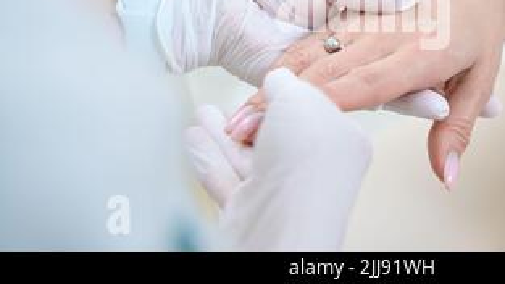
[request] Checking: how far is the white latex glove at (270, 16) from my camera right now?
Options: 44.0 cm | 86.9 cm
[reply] 86.9 cm
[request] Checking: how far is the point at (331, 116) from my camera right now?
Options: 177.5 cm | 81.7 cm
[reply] 81.7 cm
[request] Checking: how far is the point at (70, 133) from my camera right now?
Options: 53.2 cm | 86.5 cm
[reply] 86.5 cm
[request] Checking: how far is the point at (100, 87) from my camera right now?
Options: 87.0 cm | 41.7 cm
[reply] 87.0 cm
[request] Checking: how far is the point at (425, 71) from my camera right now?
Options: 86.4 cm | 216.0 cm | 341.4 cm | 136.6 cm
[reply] 86.4 cm
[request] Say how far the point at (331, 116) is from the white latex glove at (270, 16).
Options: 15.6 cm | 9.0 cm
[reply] 9.0 cm
